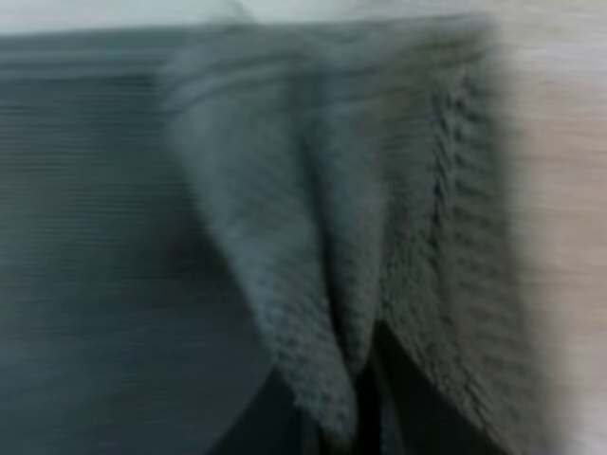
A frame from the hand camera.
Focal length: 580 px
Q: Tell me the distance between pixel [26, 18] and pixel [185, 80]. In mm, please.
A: 53
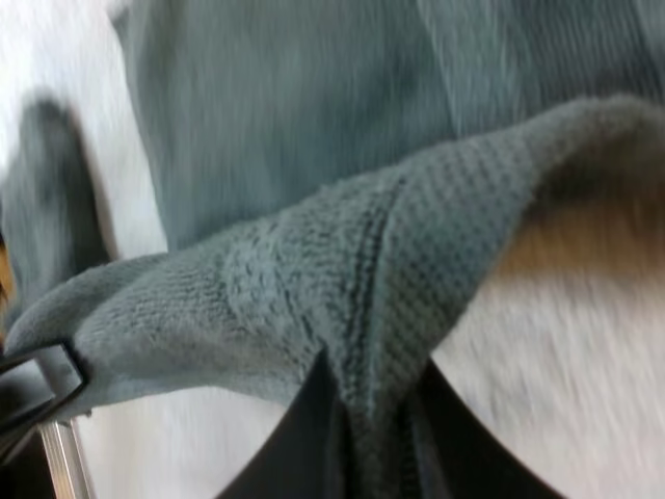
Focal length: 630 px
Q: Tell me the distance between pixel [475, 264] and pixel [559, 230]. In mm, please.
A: 64
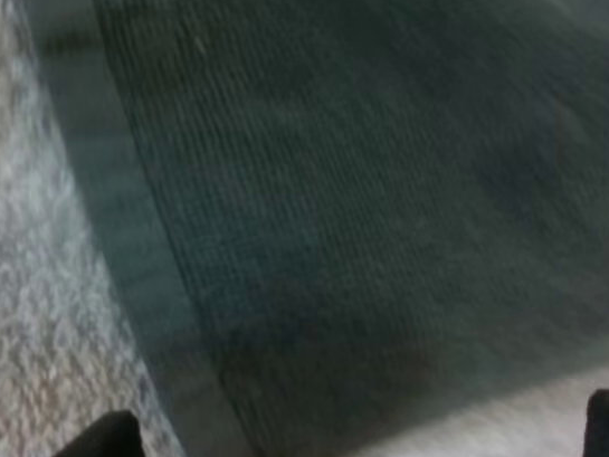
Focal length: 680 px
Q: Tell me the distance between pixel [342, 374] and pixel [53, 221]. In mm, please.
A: 68
